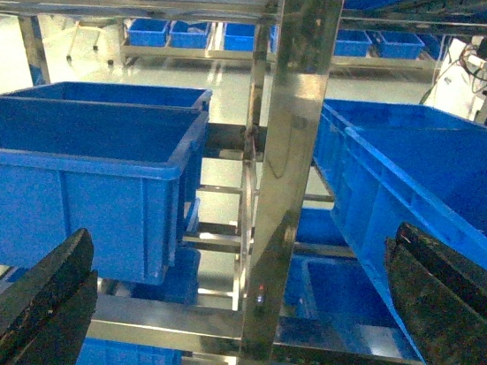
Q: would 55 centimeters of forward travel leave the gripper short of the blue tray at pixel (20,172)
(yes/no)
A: no
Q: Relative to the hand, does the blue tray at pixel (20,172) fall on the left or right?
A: left
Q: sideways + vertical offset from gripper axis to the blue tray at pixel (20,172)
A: left: 23.4 centimeters / down: 15.8 centimeters
